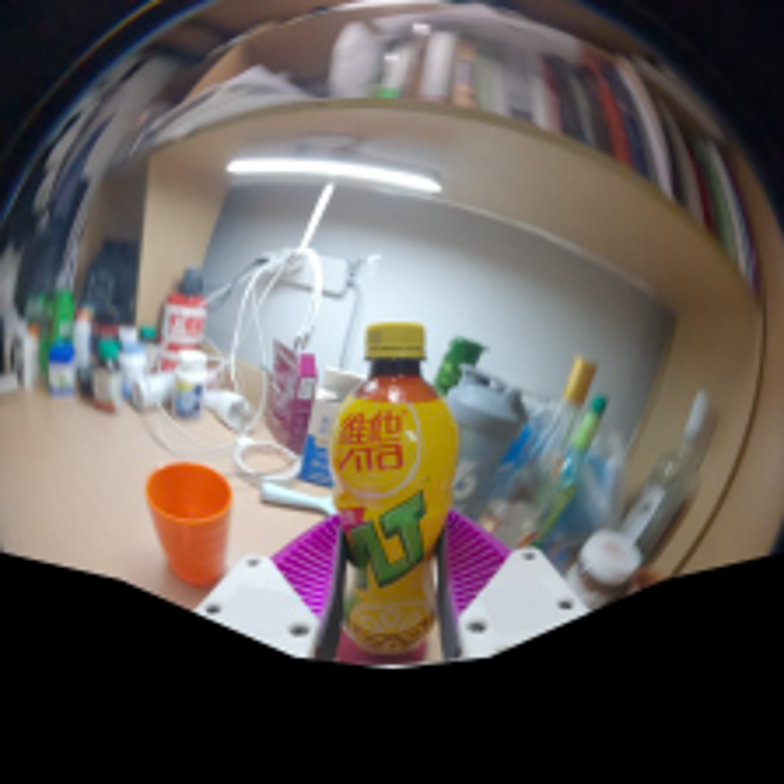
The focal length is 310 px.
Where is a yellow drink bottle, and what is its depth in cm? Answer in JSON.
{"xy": [393, 449], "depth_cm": 10.2}
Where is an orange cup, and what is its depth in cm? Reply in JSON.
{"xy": [190, 502], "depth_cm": 21.3}
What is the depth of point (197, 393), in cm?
41.3
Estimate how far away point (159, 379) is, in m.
0.403
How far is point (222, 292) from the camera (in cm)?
50.3
